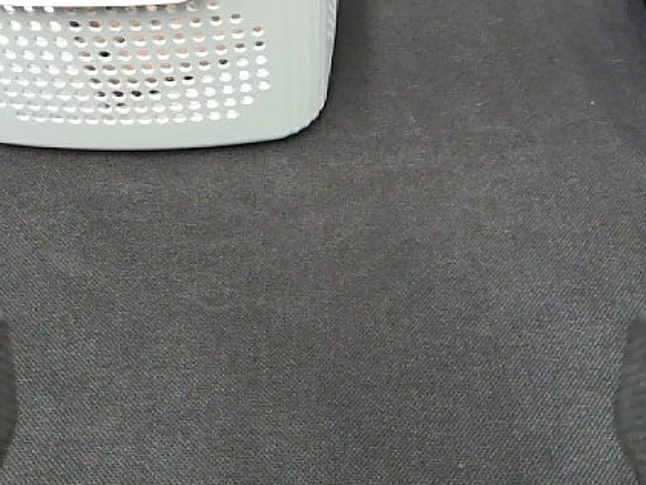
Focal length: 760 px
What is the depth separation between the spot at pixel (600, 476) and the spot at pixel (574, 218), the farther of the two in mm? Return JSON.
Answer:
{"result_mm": 77}
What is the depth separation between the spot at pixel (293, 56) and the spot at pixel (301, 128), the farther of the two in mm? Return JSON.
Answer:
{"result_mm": 64}
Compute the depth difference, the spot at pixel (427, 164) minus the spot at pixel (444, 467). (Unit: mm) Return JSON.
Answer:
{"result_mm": 98}
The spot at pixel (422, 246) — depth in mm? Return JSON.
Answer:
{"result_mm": 423}
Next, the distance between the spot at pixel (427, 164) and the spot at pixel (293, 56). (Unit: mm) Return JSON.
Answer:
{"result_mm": 108}
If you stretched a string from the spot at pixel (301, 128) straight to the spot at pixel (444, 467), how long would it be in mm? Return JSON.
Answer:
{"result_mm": 217}
